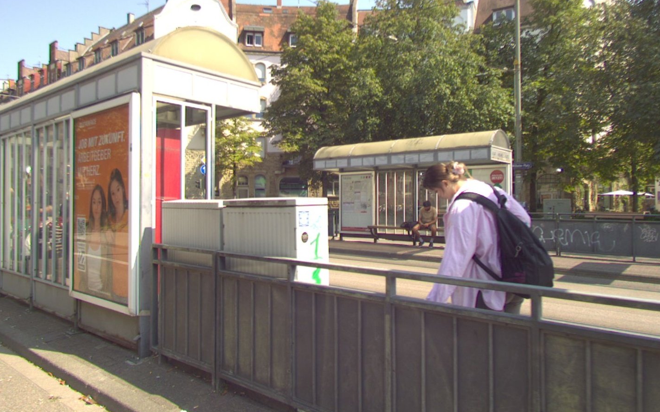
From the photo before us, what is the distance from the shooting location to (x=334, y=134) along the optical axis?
26044 millimetres

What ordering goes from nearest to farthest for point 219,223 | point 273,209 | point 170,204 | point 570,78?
point 273,209 < point 219,223 < point 170,204 < point 570,78

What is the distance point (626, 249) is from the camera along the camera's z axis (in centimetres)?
1007

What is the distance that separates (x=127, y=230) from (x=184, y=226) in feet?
1.92

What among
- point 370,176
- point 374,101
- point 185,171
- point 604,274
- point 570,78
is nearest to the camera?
point 185,171

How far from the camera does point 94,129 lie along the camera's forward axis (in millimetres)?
4283

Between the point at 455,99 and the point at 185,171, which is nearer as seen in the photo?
the point at 185,171

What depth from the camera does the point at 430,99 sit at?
21.3 m

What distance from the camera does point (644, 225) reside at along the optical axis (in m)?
18.8

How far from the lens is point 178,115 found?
13.6 ft

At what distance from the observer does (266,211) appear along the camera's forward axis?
120 inches

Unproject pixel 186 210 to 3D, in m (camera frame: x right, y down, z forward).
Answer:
(-1.13, 0.04, 3.59)

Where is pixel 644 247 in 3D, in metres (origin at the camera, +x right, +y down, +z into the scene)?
(6.45, 0.82, 9.88)

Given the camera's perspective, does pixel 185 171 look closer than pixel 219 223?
No

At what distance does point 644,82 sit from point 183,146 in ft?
55.0

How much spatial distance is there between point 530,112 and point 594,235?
529 inches

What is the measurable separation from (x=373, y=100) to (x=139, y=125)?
20.1m

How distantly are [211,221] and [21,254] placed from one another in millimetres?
3824

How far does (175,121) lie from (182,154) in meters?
0.29

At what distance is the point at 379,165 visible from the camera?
12.2 m

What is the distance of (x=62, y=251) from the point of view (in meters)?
5.45

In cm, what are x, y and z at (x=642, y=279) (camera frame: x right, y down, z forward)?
(538, 122, 829)

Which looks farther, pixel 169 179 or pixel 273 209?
pixel 169 179
